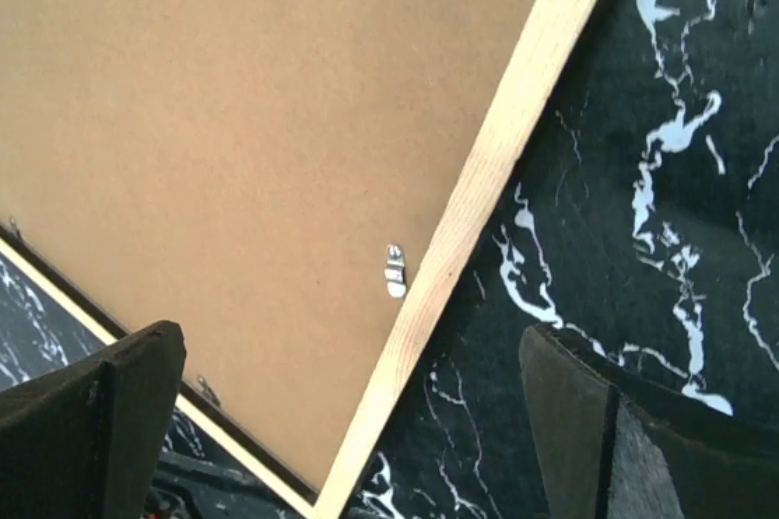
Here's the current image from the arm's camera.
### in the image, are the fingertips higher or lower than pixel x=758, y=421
higher

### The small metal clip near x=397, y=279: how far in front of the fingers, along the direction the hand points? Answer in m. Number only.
0.071

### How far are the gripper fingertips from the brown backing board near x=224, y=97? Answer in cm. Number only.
15.2

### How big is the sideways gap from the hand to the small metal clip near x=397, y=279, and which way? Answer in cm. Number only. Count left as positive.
-1.6

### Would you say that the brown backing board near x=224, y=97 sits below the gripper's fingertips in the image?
no

